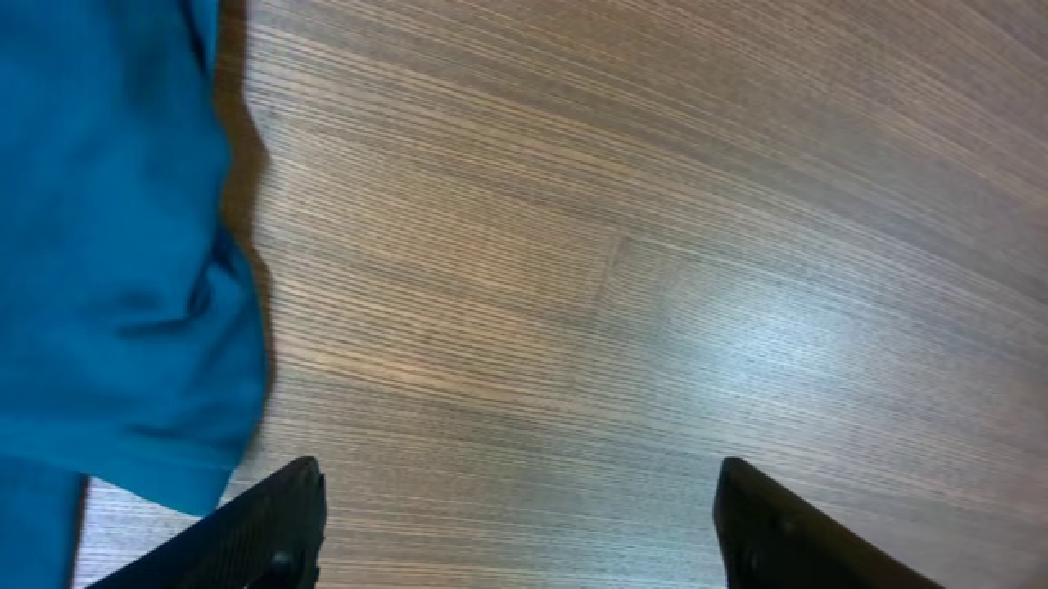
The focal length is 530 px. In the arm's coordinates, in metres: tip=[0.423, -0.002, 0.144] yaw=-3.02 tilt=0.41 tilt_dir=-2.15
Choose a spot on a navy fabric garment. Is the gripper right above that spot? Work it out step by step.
Navy fabric garment: at (133, 350)
Going straight down, the gripper lands at: (431, 320)
Error right in the image ~ -0.109 m
Error up in the image ~ -0.001 m
Image right, in the arm's axes = (cos(yaw), sin(yaw)) = (cos(-3.02), sin(-3.02)) = (-0.993, -0.121)
Image up, in the arm's axes = (-sin(yaw), cos(yaw)) = (0.121, -0.993)
Move = error right * image right + error up * image up = -0.109 * (-0.993, -0.121) + (-0.001) * (0.121, -0.993) = (0.108, 0.014) m
New position = tip + move = (0.423, -0.002) + (0.108, 0.014) = (0.531, 0.012) m
Length of the move = sqrt(0.108**2 + 0.014**2) = 0.109 m
Lined up (within 0.02 m)? 0.109 >= 0.02, so no
